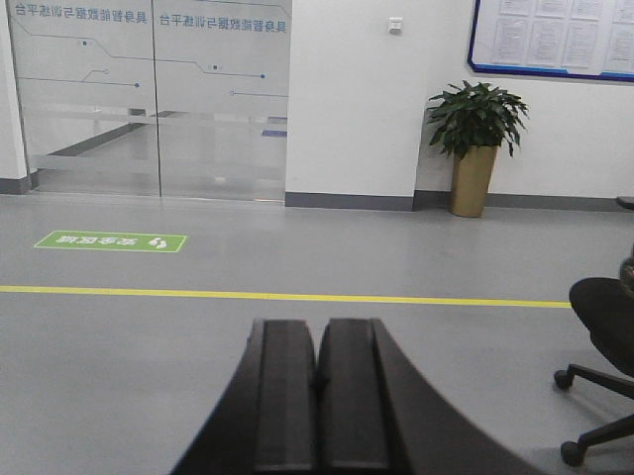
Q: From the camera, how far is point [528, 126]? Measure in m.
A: 3.67
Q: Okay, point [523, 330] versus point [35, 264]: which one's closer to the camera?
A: point [523, 330]
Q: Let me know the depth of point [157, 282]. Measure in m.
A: 2.26
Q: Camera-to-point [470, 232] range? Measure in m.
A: 3.21
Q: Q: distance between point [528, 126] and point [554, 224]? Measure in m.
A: 0.76
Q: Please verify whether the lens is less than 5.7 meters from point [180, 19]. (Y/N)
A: Y
